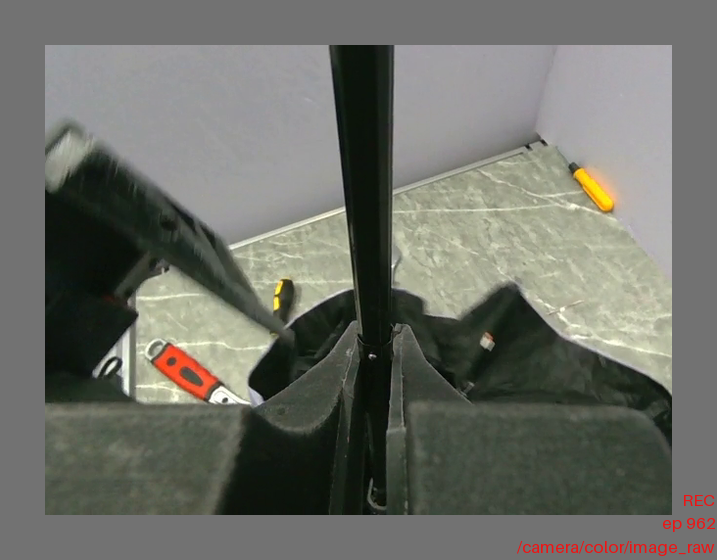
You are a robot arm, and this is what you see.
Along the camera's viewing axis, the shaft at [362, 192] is 6.9 cm out.
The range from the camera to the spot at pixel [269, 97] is 55.2 cm.
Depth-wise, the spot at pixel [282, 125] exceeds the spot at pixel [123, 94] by 8.1 cm.
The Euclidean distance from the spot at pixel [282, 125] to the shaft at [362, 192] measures 56.3 cm.
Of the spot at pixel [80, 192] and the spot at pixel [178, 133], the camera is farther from the spot at pixel [178, 133].
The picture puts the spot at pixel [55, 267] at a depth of 18.2 cm.
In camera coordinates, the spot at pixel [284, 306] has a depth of 59.1 cm.
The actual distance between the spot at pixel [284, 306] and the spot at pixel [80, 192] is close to 43.4 cm.
